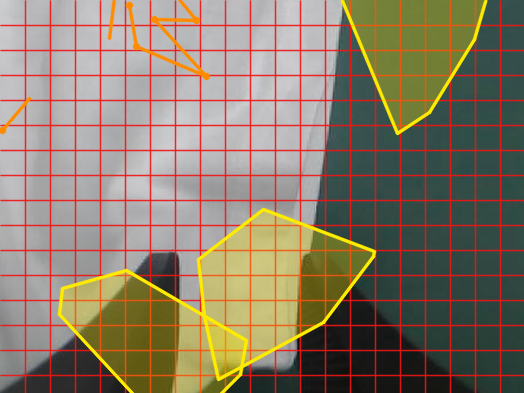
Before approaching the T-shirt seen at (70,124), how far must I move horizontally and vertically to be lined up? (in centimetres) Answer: 5.7 centimetres to the left, 0.8 centimetres up
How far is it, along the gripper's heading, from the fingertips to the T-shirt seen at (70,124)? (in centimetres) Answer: About 8.6 centimetres
